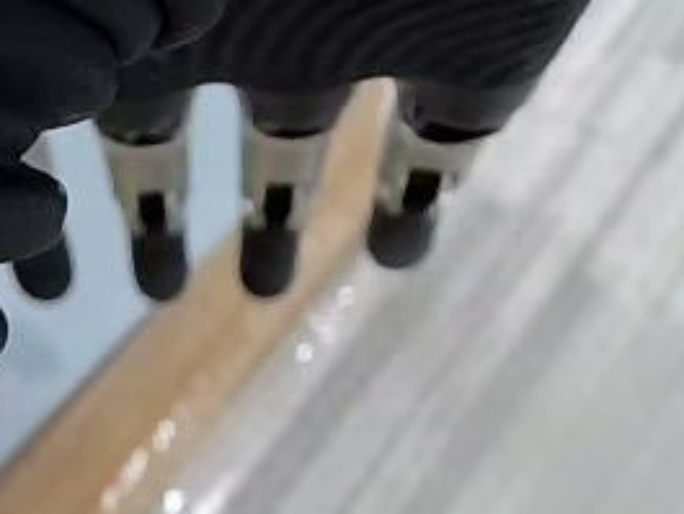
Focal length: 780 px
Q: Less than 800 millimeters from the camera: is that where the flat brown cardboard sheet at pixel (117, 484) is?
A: Yes
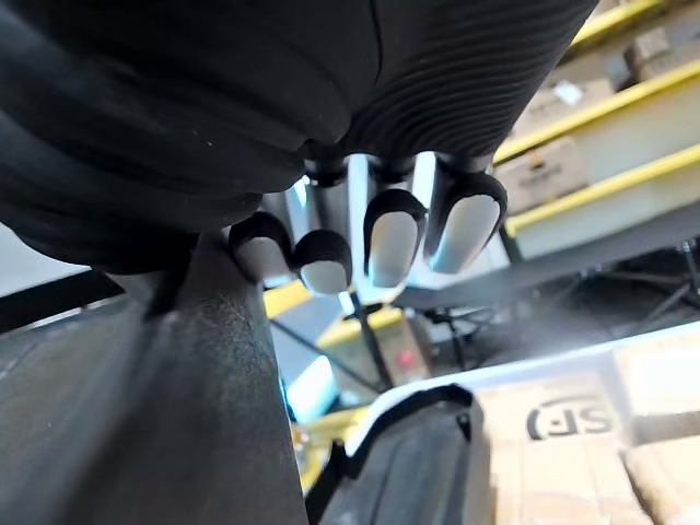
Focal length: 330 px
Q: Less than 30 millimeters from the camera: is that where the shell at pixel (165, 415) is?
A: No
